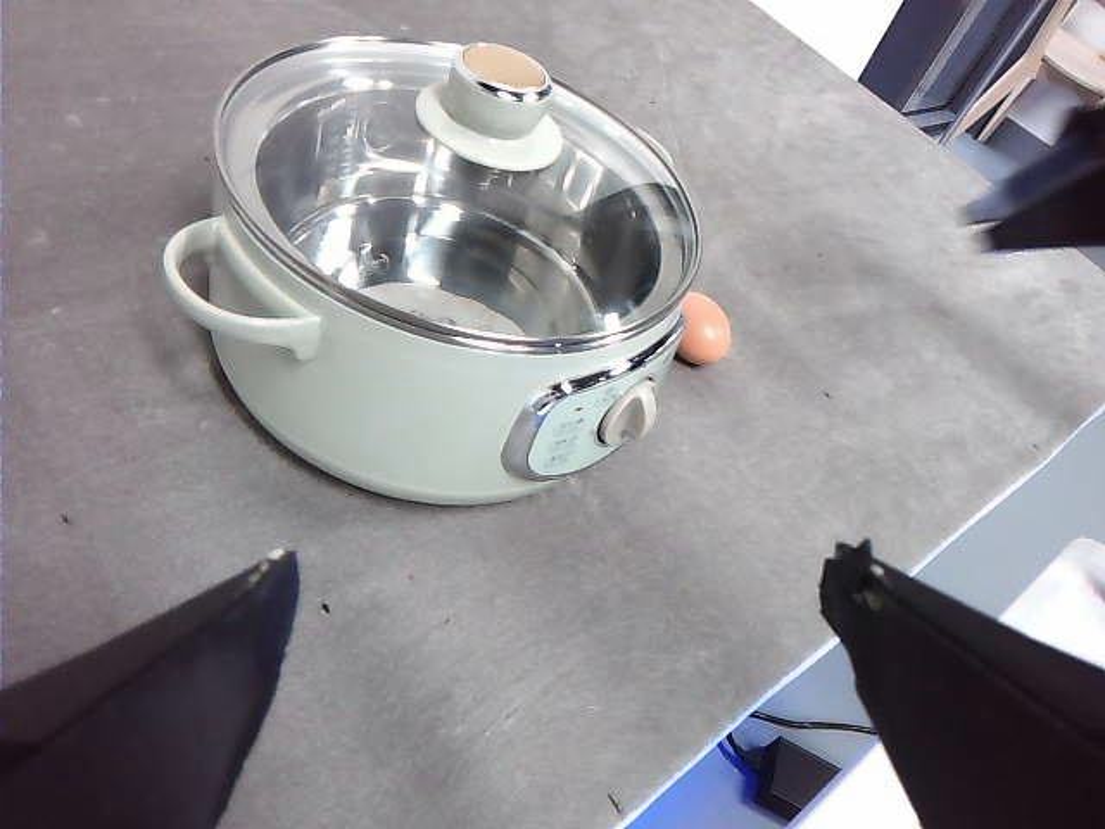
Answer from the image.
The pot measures 22.1 centimeters across.
